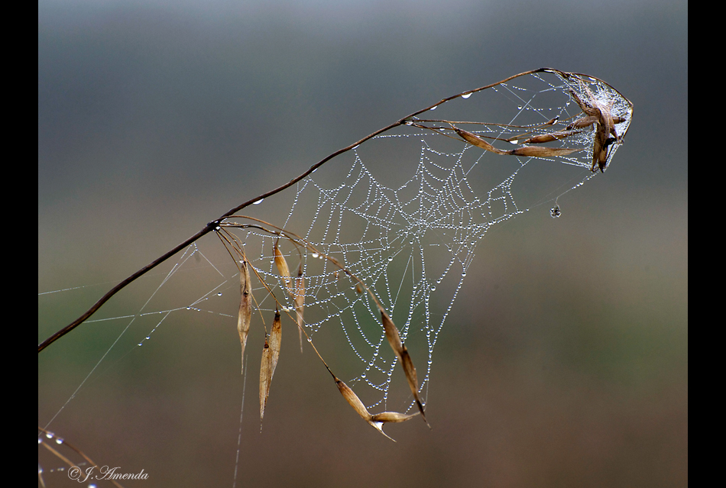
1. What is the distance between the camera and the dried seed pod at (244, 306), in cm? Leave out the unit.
10.1
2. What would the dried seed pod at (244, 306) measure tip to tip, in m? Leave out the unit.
0.026
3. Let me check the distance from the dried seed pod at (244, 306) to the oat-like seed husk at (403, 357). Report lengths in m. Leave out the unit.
0.039
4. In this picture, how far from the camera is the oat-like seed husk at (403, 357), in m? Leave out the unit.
0.086
